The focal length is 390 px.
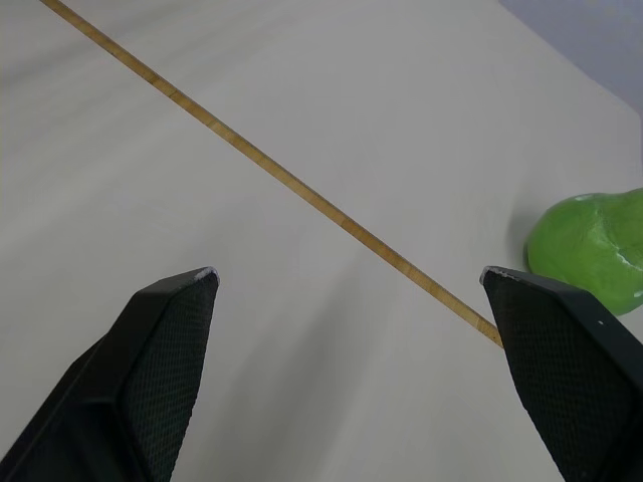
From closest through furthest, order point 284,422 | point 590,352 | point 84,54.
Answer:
1. point 590,352
2. point 284,422
3. point 84,54

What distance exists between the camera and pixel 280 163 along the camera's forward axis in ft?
0.750

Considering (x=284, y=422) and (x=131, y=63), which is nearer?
(x=284, y=422)

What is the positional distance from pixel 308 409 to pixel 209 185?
122mm

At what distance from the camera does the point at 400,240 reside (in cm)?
23.1

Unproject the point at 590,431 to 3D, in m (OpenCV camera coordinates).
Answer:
(0.043, 0.031, 0.063)

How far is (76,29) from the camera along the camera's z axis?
22.5cm

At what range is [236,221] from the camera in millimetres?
202

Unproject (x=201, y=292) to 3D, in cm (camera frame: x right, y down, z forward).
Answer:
(-2.7, 1.1, 8.8)

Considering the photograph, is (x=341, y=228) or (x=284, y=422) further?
(x=341, y=228)

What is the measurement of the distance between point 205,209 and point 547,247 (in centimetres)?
19.3

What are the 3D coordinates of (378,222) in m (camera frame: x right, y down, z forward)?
(0.032, -0.012, 0.232)

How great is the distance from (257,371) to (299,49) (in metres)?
0.231

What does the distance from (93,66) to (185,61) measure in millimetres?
50

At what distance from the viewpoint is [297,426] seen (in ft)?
0.531

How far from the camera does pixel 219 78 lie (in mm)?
243

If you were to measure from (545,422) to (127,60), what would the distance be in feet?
0.860

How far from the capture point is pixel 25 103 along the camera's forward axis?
191 mm

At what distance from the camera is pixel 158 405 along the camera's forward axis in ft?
0.214

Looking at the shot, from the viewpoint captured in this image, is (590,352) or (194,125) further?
(194,125)

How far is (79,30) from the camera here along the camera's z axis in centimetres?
22.5

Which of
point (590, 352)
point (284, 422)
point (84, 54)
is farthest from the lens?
point (84, 54)
